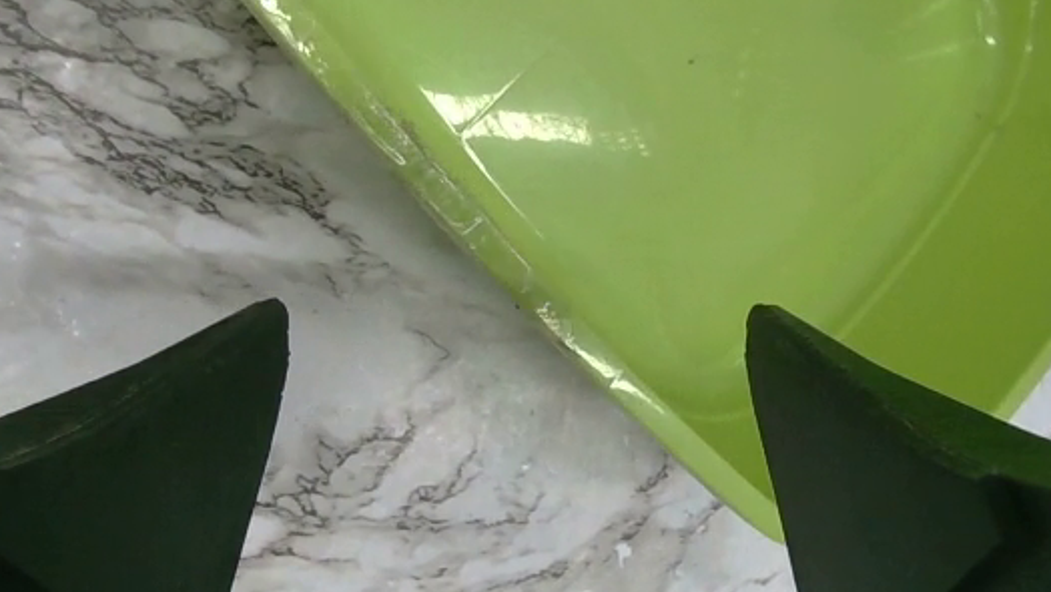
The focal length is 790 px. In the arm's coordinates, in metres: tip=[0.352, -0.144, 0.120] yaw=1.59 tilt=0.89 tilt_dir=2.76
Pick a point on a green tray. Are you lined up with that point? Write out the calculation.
Green tray: pixel (715, 23)
Going straight down, the gripper lands at: (379, 261)
Gap right in the picture ≈ 0.124 m
Gap up in the picture ≈ 0.082 m
Picture right, in the arm's axes = (cos(yaw), sin(yaw)) = (cos(1.59), sin(1.59)) = (-0.019, 1.000)
Picture up, in the arm's axes = (-sin(yaw), cos(yaw)) = (-1.000, -0.019)
Move = gap right * picture right + gap up * picture up = 0.124 * (-0.019, 1.000) + 0.082 * (-1.000, -0.019) = (-0.084, 0.122) m
Target = tip + move = (0.352, -0.144) + (-0.084, 0.122) = (0.268, -0.022) m
Distance to move = sqrt((-0.084)^2 + 0.122^2) = 0.148 m
Lined up (within 0.02 m)? 0.148 >= 0.02, so no
